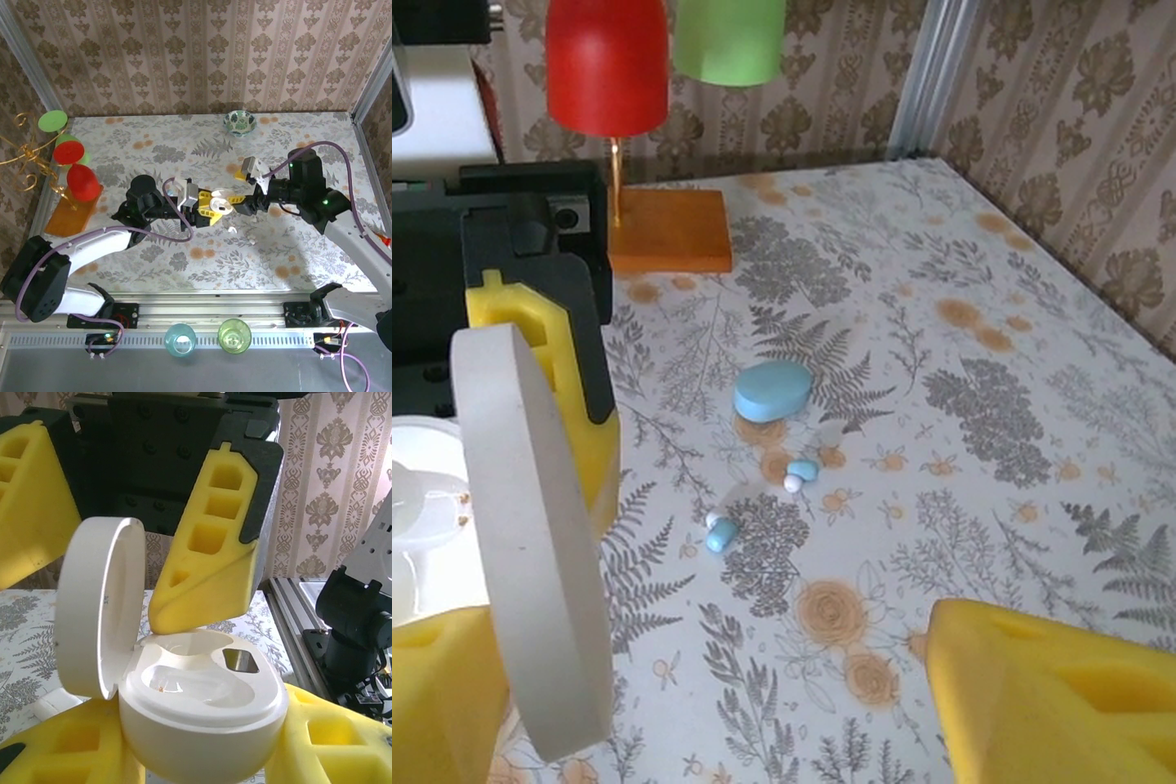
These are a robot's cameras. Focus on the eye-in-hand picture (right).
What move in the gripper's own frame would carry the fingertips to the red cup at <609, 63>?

2.3 inches to the left, then 3.5 inches up, then 14.4 inches forward.

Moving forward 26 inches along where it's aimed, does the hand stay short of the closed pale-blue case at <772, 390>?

No.

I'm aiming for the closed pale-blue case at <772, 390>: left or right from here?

Right.

